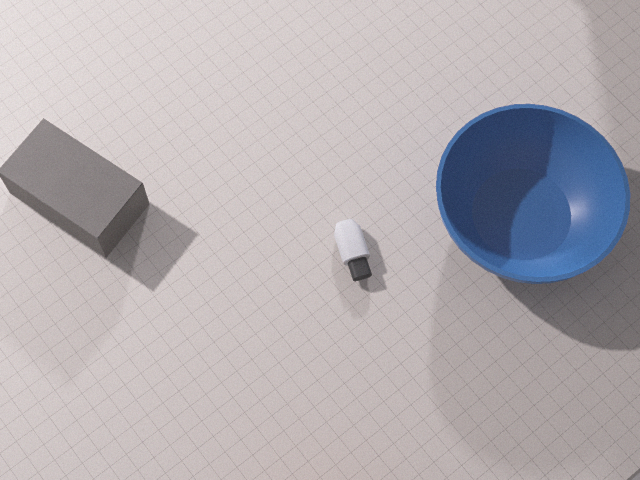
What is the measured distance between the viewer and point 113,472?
652mm

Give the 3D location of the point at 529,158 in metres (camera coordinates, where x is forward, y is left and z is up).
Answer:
(0.721, -0.136, 0.053)

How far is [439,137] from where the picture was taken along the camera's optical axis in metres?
0.73

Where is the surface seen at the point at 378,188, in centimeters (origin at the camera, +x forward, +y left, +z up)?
(72.1, -3.8, 3.3)

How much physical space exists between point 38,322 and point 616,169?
1.209ft

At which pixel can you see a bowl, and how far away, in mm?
[532, 193], 717 mm

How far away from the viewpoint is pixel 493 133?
2.330ft

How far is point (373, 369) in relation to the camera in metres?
0.68

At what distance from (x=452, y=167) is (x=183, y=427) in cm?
23.1

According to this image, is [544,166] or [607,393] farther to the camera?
[544,166]

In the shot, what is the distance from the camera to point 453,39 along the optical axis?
763 mm

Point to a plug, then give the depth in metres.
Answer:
(353, 249), 0.692 metres

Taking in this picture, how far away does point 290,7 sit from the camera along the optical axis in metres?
0.77

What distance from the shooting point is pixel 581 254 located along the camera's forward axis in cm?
68.8

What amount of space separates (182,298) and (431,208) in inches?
6.66

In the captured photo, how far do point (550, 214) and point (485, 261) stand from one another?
0.256ft

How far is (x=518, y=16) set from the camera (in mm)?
771
